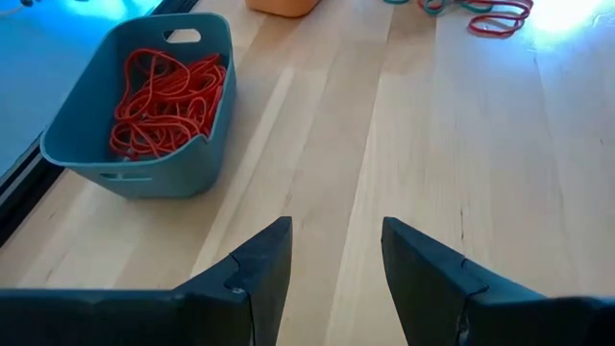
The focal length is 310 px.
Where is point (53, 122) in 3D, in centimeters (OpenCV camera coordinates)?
(-16.8, -3.5, 20.1)

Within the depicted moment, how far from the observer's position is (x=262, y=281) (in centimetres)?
6.4

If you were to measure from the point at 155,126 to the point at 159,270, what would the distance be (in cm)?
11.3

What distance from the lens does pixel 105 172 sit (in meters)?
0.190

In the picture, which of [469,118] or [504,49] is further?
[504,49]

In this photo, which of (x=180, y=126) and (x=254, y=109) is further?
(x=254, y=109)

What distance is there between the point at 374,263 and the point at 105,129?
228 millimetres

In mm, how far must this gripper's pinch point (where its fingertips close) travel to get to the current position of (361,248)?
103

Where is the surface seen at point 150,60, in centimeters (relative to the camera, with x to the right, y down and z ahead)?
(-14.6, -10.6, 28.3)

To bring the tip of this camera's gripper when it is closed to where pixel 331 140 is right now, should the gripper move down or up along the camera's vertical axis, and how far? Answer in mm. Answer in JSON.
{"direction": "up", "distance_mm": 48}

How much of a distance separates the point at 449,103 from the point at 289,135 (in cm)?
14.1

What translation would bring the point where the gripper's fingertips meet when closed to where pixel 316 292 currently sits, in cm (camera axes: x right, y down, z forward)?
(-0.6, 5.3, 8.3)

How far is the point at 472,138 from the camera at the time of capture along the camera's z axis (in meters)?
0.246

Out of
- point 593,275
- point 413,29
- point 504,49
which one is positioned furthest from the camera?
point 413,29

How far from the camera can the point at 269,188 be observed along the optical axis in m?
0.235

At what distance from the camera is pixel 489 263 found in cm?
19.4

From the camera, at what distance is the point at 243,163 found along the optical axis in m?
0.249

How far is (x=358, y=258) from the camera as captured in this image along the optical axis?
20.2 cm

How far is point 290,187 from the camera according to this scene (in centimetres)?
23.4

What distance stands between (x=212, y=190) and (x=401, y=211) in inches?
5.52

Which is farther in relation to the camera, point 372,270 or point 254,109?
point 254,109

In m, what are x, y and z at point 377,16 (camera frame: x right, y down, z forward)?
(0.074, -0.177, 0.343)

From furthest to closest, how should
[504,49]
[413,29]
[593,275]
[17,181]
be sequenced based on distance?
[413,29]
[504,49]
[17,181]
[593,275]

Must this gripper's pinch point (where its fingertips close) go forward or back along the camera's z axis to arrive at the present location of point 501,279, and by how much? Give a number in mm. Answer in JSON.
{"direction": "back", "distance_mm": 46}

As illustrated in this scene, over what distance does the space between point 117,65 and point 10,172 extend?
11.6 centimetres

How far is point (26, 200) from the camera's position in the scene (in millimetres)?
236

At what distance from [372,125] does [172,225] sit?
174 mm
